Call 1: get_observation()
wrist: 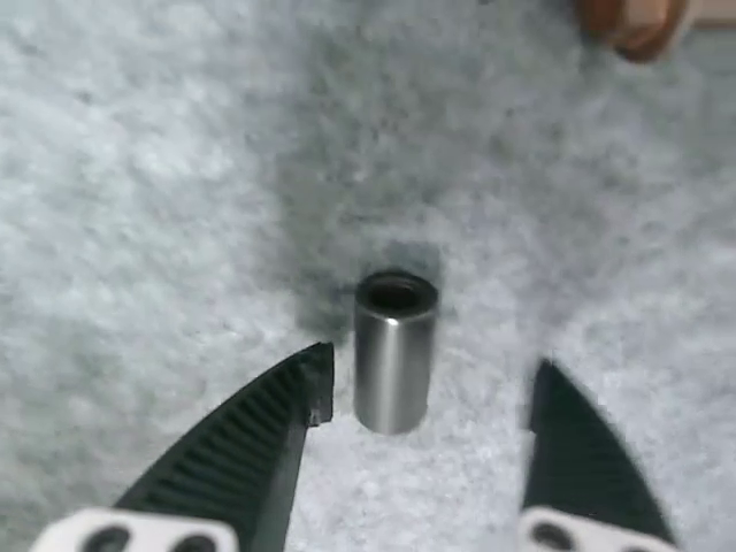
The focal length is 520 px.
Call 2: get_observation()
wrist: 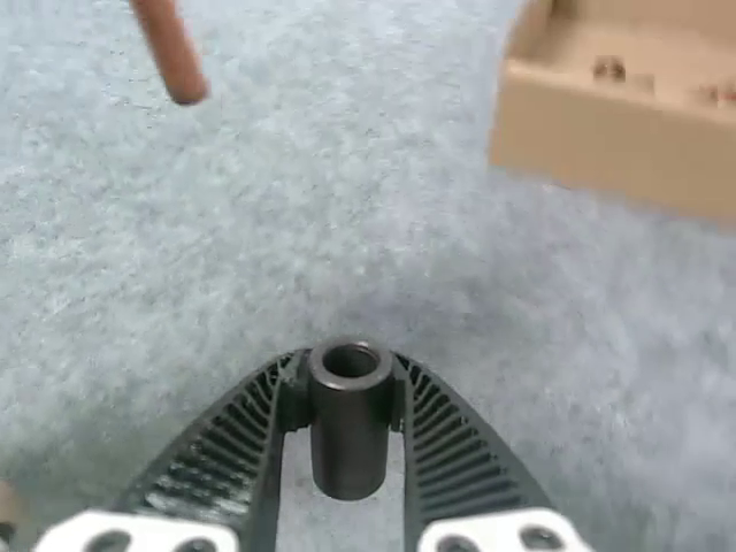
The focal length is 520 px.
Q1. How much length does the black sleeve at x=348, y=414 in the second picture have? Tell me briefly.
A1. Approximately 42 millimetres.

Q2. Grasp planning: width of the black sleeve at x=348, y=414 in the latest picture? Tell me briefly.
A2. About 19 millimetres across.

